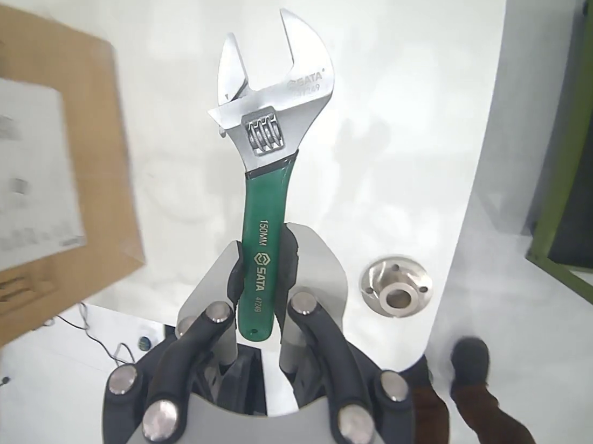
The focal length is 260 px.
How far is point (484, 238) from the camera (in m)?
0.70
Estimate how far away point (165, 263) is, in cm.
30.4
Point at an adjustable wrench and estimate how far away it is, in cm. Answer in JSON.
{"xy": [267, 149], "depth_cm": 10.3}
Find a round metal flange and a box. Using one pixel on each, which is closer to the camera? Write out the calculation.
Round metal flange: at (395, 294), depth ~ 21.0 cm
Box: at (10, 185), depth ~ 17.2 cm
Depths: 17.2 < 21.0
Closer: box
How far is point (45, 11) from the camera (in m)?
0.26
